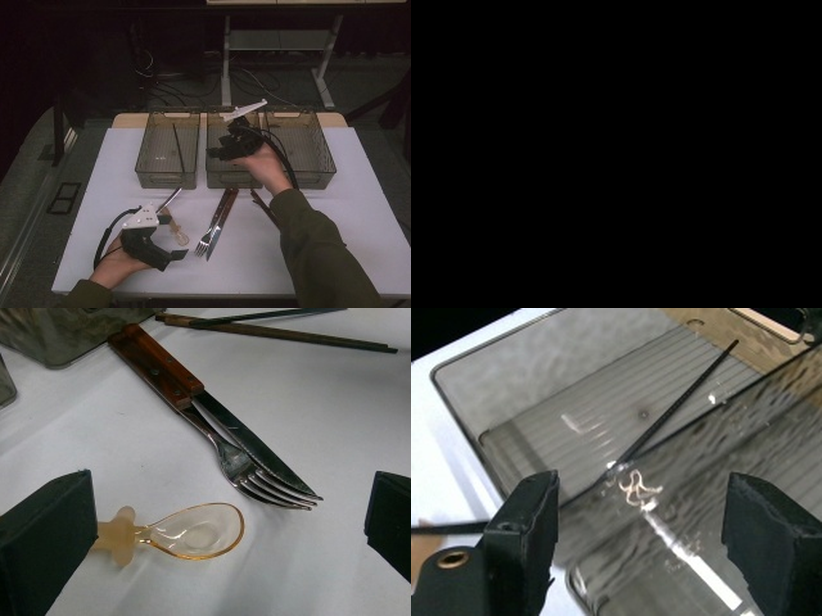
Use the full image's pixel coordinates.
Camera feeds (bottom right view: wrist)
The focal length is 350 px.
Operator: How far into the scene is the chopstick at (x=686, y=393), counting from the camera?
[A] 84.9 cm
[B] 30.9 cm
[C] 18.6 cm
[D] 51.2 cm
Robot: [B] 30.9 cm
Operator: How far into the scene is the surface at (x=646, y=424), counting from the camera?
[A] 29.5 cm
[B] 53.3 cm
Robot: [A] 29.5 cm
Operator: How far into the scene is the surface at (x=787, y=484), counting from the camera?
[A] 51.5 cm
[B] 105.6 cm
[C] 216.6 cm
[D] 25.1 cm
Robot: [D] 25.1 cm
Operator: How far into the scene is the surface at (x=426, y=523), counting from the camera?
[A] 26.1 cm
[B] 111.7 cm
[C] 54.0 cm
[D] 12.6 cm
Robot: [A] 26.1 cm
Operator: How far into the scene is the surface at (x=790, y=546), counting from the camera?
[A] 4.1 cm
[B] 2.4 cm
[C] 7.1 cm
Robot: [C] 7.1 cm
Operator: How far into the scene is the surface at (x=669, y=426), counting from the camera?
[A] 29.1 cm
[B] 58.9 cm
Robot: [A] 29.1 cm
